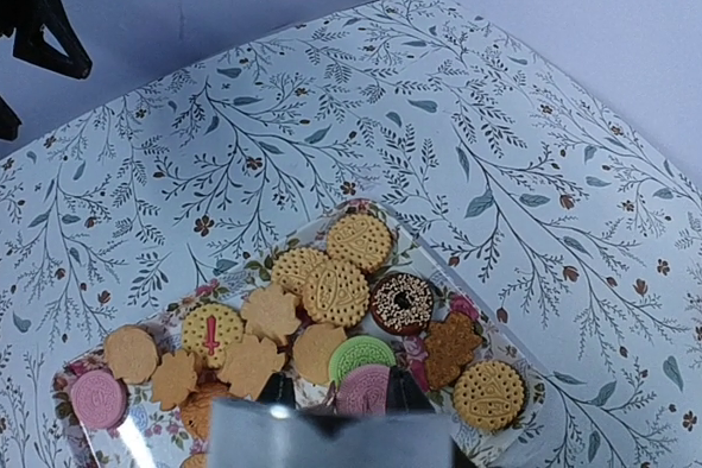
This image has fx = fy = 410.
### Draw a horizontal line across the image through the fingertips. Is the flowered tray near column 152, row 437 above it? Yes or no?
No.

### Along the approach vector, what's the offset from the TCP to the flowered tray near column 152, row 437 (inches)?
2.3 in.

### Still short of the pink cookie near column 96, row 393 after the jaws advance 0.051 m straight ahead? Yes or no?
Yes.

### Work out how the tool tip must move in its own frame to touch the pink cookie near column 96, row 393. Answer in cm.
17.0 cm left, 14.4 cm down, 7.6 cm forward.

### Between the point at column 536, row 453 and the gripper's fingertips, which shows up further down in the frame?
The point at column 536, row 453.

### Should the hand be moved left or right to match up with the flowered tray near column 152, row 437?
Left.

